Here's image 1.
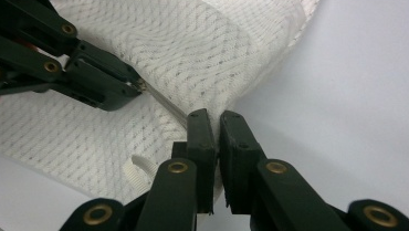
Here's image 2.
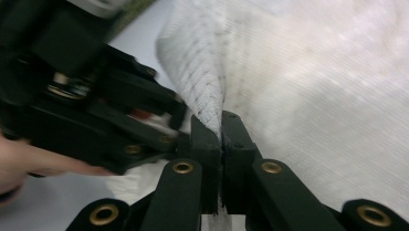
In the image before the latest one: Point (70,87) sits 12.0 centimeters from the camera.
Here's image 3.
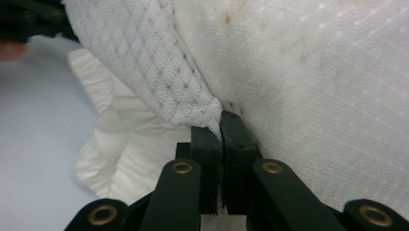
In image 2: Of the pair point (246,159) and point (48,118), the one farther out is point (48,118).
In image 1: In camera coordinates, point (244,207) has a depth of 7.9 centimeters.
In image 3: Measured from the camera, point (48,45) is 22.2 centimeters away.
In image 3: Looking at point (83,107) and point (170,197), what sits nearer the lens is point (170,197).
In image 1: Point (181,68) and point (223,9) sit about 8.4 centimeters from each other.
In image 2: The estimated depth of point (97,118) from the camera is 13.0 centimeters.
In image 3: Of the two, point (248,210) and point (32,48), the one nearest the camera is point (248,210).
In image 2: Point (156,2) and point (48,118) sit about 29.1 centimeters from each other.
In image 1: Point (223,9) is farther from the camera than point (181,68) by 5.6 centimeters.
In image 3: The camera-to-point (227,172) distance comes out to 8.3 centimeters.
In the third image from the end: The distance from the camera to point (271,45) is 14.3 centimeters.
